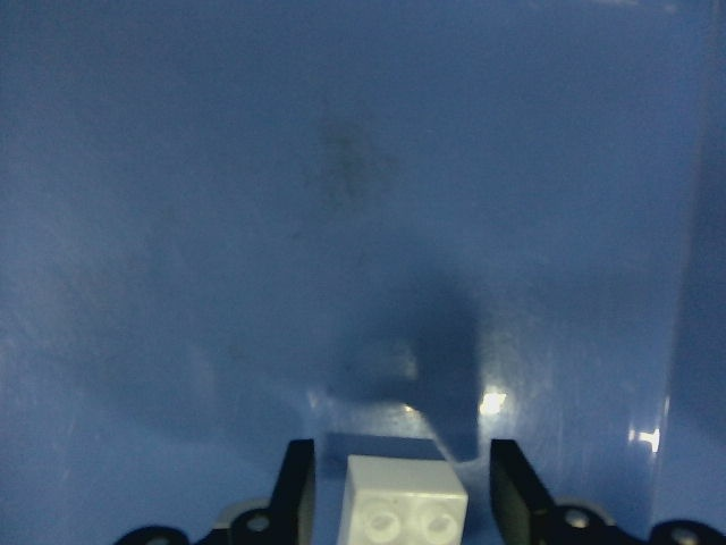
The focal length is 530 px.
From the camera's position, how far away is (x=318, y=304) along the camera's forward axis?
0.16 m

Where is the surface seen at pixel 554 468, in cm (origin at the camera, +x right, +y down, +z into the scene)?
(6.2, 6.4, 17.4)

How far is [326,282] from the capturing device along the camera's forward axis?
0.16 meters

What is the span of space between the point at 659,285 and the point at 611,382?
0.04 metres

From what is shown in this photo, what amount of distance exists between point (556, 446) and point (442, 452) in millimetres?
38

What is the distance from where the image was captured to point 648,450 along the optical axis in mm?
177

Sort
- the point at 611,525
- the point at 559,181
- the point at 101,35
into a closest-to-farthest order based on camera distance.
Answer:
the point at 611,525 → the point at 101,35 → the point at 559,181

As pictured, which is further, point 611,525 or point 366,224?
point 366,224

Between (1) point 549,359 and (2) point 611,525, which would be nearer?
(2) point 611,525

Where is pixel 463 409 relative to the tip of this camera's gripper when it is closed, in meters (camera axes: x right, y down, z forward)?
(0.019, -0.015, 0.007)

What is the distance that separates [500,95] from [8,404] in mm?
168

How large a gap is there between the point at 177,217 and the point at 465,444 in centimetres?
11.3

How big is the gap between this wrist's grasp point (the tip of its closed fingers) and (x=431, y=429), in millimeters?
14

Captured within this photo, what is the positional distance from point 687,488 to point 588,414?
0.124 ft

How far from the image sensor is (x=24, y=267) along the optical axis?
0.15 m

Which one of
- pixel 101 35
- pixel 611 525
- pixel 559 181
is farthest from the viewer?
pixel 559 181

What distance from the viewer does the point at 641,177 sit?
0.530 feet

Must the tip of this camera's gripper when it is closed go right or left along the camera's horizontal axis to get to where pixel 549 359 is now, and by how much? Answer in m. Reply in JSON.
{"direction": "right", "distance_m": 0.046}

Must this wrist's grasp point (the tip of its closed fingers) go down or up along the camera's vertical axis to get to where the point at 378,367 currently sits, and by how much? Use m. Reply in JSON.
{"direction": "up", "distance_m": 0.029}

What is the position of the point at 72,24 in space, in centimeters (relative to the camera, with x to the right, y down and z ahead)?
(-7.7, -6.6, 13.7)

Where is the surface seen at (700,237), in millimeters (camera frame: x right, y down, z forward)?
(103, -11, 162)

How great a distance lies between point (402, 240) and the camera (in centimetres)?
15.6

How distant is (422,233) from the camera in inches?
6.17

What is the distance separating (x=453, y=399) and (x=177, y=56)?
0.420 ft

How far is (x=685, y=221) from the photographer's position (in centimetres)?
16.4

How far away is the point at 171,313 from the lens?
15.2 centimetres
